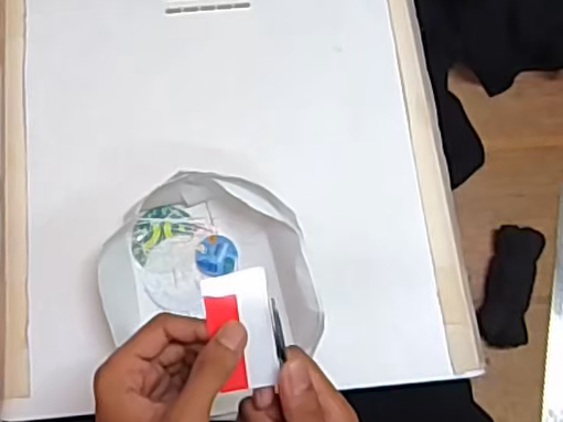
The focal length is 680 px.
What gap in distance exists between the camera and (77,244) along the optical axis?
0.58 metres

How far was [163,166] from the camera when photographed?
595mm

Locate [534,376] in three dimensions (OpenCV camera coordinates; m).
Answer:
(0.265, 0.172, 0.764)

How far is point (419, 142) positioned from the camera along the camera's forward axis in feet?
2.08

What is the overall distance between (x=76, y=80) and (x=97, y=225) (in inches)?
5.50

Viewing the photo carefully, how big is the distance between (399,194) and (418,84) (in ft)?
0.38

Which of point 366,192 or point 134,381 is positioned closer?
point 134,381

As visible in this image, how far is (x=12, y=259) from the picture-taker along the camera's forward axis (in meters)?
0.58

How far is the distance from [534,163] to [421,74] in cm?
24.1

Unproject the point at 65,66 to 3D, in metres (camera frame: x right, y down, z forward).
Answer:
(-0.202, -0.135, 0.615)

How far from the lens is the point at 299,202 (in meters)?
0.58

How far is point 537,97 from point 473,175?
12.9 cm

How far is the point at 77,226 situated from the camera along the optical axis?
22.87 inches

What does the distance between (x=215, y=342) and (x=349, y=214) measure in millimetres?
229

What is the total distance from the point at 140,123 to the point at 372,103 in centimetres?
21.4

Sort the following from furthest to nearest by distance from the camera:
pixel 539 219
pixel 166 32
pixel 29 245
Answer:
pixel 539 219 → pixel 166 32 → pixel 29 245

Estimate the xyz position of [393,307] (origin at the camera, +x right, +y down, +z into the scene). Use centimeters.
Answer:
(9.1, 7.9, 58.2)

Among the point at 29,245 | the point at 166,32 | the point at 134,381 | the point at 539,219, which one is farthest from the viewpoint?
the point at 539,219

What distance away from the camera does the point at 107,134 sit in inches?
23.77

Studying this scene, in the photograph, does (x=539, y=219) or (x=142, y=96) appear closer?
(x=142, y=96)

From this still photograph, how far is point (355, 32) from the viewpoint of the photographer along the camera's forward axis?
0.65m

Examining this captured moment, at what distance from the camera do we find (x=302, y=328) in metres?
0.56
